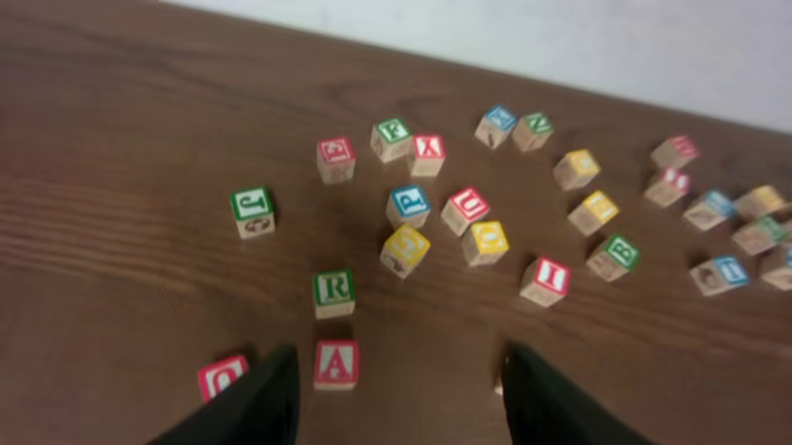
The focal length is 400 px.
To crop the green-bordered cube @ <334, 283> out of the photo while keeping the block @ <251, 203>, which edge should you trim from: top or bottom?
bottom
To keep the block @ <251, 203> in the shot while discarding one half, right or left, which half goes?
right
